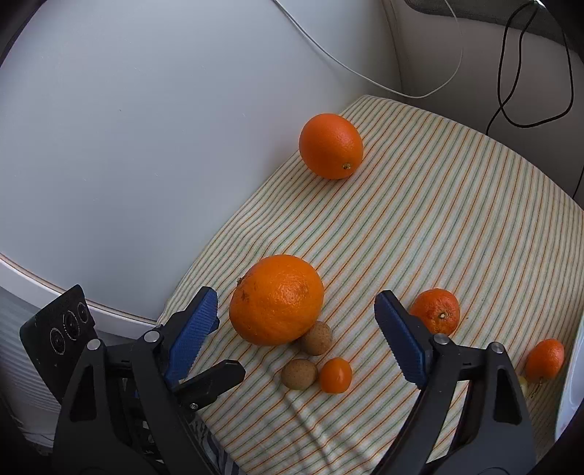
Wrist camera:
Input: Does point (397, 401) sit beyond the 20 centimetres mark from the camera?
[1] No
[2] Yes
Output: 1
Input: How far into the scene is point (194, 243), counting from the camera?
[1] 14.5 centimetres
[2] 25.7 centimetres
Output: 2
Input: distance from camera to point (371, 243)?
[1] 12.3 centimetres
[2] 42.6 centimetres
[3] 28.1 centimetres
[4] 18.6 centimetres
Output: 4
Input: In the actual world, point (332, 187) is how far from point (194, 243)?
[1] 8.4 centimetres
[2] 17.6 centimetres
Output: 2
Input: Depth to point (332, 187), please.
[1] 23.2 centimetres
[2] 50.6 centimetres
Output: 1
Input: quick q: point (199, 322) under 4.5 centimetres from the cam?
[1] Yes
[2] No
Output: 2
